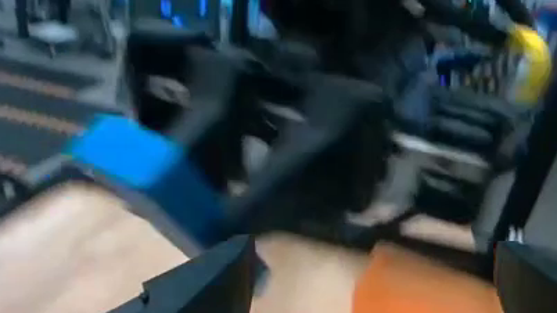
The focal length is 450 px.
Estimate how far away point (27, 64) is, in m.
3.546
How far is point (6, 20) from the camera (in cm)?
416.5
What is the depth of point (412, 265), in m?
0.646
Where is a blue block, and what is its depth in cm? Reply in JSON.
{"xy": [133, 158], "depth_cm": 10.9}
